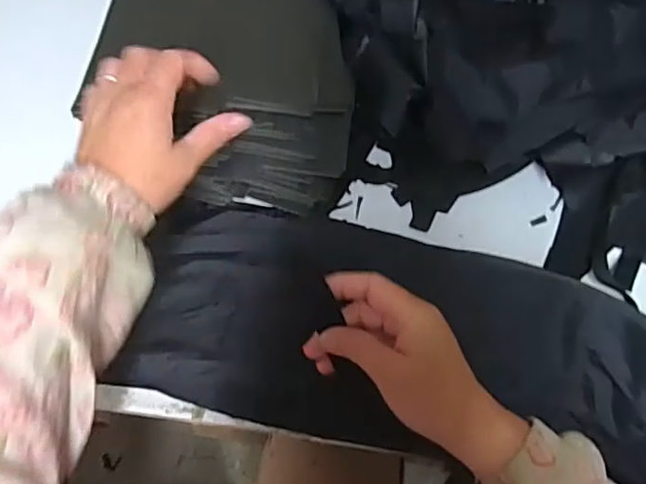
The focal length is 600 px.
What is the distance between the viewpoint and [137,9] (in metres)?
0.628

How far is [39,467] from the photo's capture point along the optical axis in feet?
1.122

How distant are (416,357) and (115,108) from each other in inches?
9.95

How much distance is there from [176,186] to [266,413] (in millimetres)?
234

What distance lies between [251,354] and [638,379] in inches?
13.71

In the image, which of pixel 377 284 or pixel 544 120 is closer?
pixel 377 284

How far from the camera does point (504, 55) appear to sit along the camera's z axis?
23.30 inches

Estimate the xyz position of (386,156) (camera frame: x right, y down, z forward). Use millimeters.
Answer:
(68, -90, 624)

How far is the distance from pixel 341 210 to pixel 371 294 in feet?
0.754

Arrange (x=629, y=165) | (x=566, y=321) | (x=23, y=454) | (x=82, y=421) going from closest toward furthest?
(x=23, y=454) < (x=82, y=421) < (x=566, y=321) < (x=629, y=165)

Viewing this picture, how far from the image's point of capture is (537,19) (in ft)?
1.981

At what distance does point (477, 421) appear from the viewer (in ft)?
1.159

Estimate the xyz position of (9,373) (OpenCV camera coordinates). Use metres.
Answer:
(-0.165, 0.070, 0.331)

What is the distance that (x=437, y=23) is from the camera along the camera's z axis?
0.578 meters

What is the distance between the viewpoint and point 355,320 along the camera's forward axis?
400mm

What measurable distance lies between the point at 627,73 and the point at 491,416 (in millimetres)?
413

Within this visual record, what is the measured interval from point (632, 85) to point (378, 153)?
10.38 inches

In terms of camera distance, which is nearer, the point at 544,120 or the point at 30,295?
the point at 30,295

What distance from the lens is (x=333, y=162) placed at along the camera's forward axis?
1.912 feet

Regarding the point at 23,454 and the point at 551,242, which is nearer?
the point at 23,454

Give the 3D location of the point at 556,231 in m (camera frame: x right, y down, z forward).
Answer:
(0.236, -0.011, 0.585)

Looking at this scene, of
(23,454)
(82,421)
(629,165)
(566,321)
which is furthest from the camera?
(629,165)

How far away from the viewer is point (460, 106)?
588mm
